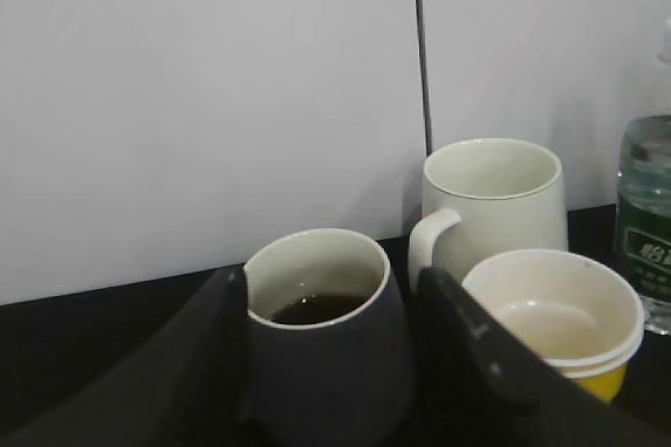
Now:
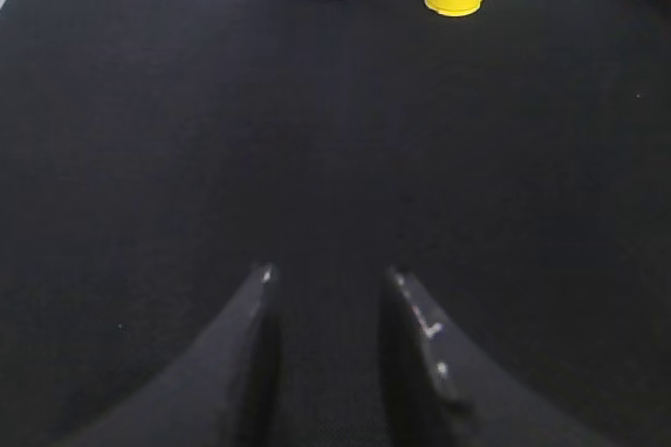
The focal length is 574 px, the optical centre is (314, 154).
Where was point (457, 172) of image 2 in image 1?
out of view
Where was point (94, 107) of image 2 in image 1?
out of view
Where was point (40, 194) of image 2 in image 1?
out of view
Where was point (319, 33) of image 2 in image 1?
out of view
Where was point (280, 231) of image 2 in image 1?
out of view
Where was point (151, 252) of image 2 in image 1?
out of view
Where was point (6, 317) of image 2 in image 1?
out of view
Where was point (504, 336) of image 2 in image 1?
out of view
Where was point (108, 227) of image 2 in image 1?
out of view
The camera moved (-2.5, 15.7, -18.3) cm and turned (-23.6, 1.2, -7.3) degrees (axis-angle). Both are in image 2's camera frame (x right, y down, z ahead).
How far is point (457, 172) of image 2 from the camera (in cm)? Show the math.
Same point in image 1: out of view, so can't triangulate
Depth by eye ~ 35.6 cm
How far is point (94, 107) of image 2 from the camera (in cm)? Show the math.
Same point in image 1: out of view, so can't triangulate
Depth by eye ~ 41.0 cm
